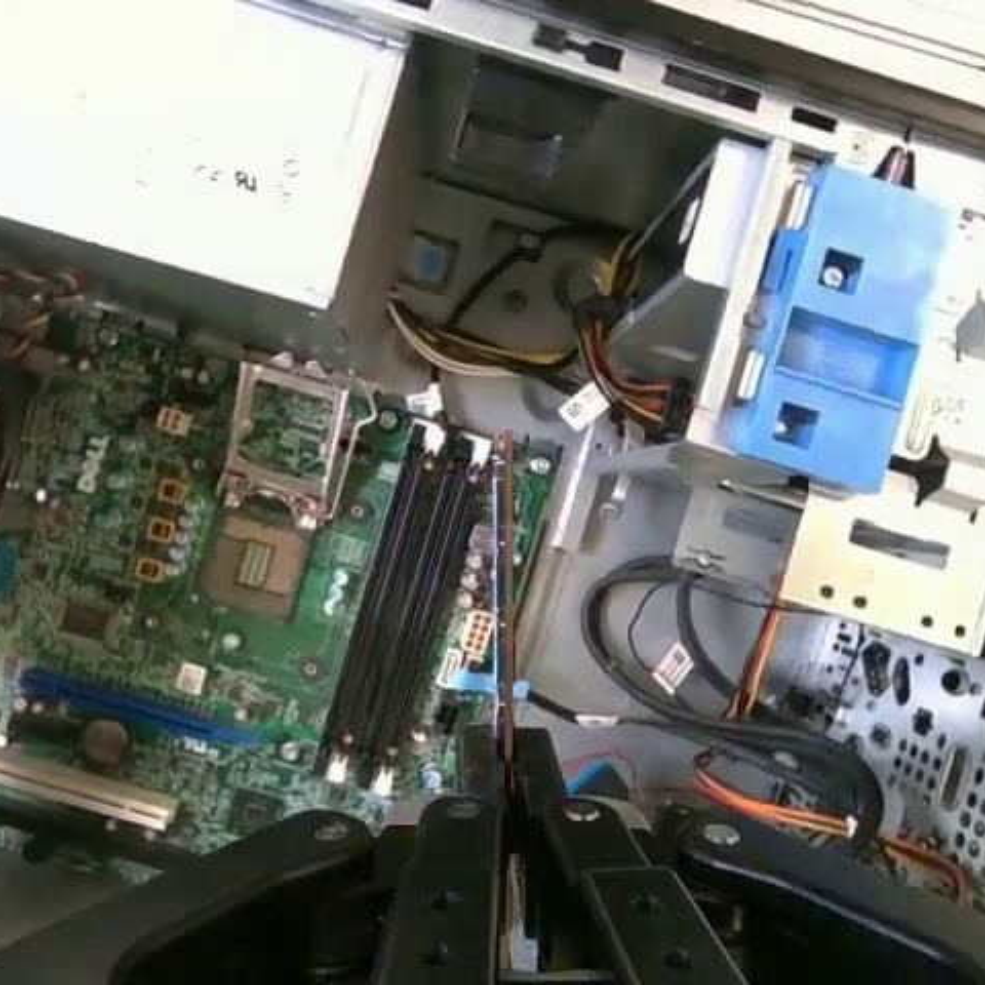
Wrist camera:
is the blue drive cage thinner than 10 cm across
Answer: Yes
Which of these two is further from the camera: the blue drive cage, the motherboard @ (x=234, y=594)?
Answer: The motherboard
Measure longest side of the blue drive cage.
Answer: 8.1 cm
